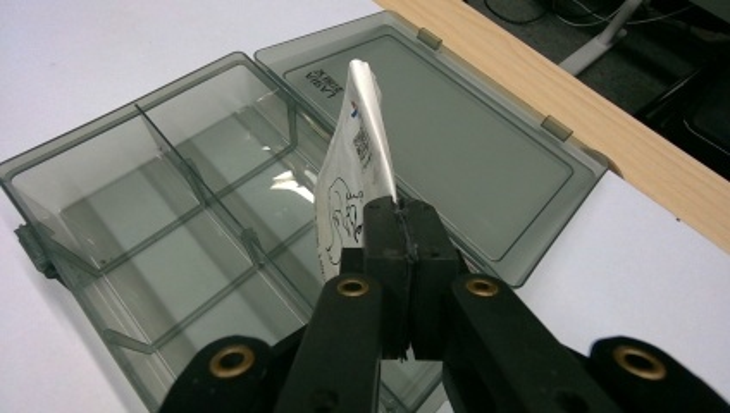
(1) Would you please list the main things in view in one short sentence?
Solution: I can see a black gripper, a white packet with dark print, a translucent grey plastic box with compartments, a white surface and a strip of light wood.
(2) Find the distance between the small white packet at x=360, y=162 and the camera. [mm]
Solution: 127
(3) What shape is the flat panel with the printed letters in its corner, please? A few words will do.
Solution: Rectangular with rounded corners
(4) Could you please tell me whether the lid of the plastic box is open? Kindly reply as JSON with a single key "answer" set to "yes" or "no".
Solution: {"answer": "yes"}
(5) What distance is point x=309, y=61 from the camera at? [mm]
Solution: 244
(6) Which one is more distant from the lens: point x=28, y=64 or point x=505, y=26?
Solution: point x=505, y=26
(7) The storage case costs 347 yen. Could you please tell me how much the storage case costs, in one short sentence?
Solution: The storage case costs 347 yen.
